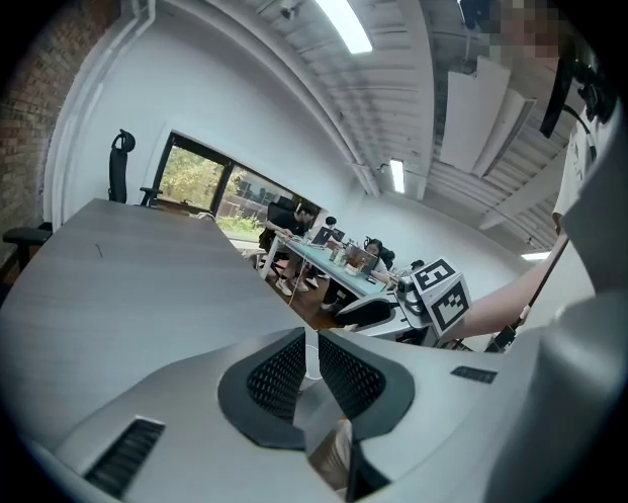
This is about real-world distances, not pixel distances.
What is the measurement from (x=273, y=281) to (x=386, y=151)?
3.36 metres

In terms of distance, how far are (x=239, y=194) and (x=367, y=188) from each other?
3352 mm

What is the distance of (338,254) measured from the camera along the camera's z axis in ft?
4.44

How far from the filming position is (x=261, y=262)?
1989 millimetres

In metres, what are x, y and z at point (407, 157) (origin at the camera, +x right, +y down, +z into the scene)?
(1.903, -1.927, 2.551)

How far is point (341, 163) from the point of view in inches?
135.36

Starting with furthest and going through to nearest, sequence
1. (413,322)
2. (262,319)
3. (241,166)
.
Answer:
(241,166), (262,319), (413,322)

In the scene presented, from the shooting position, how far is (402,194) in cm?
382.0

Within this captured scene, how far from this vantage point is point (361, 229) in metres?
4.29

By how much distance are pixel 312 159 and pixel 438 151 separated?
7.570 feet

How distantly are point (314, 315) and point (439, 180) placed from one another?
377.6cm

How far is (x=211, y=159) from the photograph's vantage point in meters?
1.61

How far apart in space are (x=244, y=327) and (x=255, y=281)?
0.24 metres

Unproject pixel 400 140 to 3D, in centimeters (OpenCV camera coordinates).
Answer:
(157.2, -201.3, 217.8)

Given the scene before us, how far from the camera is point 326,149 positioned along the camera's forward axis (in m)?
2.85

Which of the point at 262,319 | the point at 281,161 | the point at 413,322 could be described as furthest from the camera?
the point at 281,161

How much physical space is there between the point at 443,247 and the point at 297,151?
4024mm

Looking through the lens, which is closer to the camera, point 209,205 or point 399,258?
point 209,205

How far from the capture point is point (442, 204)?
126.42 inches

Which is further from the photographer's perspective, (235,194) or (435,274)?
(235,194)

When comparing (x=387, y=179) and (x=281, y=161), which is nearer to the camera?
(x=281, y=161)

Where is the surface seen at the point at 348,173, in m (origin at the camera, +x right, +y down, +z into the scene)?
(0.943, -2.138, 3.864)

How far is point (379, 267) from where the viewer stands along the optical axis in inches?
70.46
